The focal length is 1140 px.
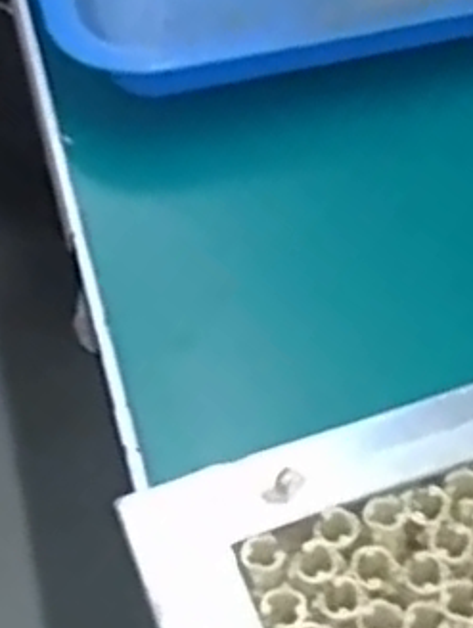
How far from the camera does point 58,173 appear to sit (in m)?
0.526

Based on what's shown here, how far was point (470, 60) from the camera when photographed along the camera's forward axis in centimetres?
58.9

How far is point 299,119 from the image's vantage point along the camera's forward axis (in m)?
0.598

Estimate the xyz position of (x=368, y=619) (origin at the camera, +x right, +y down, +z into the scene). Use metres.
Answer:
(0.040, 0.092, 0.345)

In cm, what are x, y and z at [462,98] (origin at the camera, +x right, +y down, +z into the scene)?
(11.8, -11.3, 59.6)

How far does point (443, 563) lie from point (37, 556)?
0.940 metres

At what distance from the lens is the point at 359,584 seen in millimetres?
351

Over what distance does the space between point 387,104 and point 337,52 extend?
0.059m

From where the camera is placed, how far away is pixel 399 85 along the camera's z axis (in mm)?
594

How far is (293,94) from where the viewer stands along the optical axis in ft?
1.941

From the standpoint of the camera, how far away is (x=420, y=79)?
593 millimetres

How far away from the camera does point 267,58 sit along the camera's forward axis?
0.541 meters

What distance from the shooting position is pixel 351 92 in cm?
59.4

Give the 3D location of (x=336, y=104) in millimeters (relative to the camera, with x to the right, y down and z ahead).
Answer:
(52, -110, 596)

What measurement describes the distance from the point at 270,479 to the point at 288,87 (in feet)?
0.891
